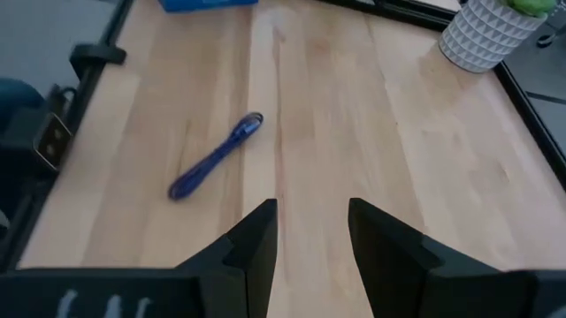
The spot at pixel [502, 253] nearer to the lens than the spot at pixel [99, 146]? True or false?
False

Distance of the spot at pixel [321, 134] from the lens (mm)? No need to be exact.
393

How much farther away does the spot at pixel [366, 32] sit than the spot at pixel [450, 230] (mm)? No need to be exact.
191

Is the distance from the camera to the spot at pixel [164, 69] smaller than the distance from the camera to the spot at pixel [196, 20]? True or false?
True

